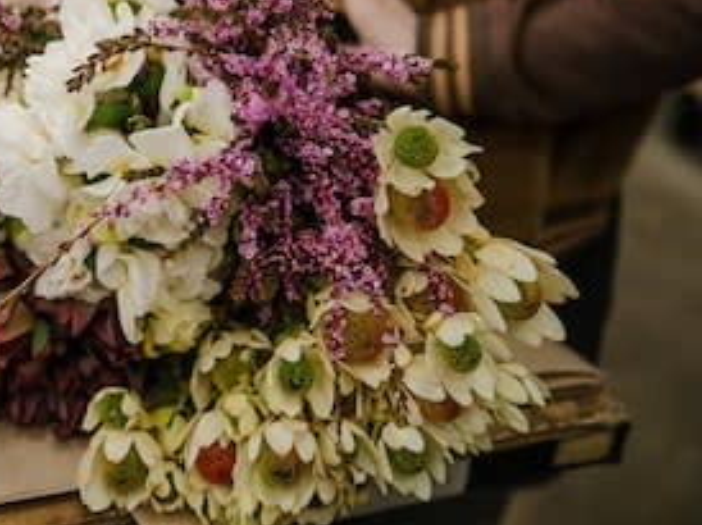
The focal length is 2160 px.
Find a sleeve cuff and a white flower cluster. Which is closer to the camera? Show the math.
Sleeve cuff: pixel (449, 60), depth: about 157.0 cm
White flower cluster: pixel (347, 370), depth: about 124.3 cm
Depths: 124.3 < 157.0
Closer to the camera: white flower cluster
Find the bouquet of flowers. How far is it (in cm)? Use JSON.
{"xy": [172, 242], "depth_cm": 125.1}
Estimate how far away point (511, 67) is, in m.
1.571
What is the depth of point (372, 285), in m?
1.238
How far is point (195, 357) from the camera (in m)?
1.306
